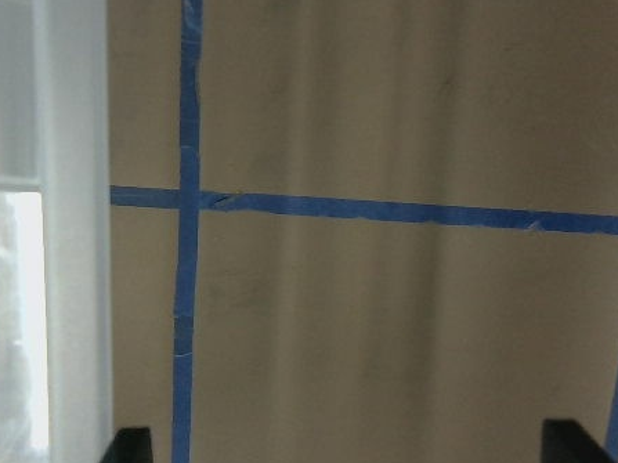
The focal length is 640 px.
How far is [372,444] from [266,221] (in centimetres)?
13.9

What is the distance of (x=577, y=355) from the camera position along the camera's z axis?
350 mm

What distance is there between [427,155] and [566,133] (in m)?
0.07

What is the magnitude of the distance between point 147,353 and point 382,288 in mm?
130

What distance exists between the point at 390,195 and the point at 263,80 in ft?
0.28

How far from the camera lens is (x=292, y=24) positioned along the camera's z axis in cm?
30.3

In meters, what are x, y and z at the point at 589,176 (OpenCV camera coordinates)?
(0.141, -0.028, 0.326)

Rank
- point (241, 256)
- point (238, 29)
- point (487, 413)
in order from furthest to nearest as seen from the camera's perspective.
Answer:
point (487, 413), point (241, 256), point (238, 29)

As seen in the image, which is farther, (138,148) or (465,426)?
(465,426)

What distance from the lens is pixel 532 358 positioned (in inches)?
13.79

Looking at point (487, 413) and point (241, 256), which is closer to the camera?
point (241, 256)

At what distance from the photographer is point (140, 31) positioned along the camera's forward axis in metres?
0.30

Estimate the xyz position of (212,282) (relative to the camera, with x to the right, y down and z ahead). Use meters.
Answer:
(-0.050, 0.027, 0.336)

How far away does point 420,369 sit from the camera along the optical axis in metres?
0.35

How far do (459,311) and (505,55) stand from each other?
0.13 metres

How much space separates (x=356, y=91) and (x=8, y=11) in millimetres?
169

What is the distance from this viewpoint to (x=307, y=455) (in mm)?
362

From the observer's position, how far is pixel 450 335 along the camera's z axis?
346mm

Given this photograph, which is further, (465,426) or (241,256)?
(465,426)

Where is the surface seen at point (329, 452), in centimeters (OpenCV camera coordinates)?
(1.1, 12.2, 36.2)

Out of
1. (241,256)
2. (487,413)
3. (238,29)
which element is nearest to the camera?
(238,29)

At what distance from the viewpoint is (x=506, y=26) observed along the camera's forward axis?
306mm

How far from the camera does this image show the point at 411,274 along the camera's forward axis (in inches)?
13.25
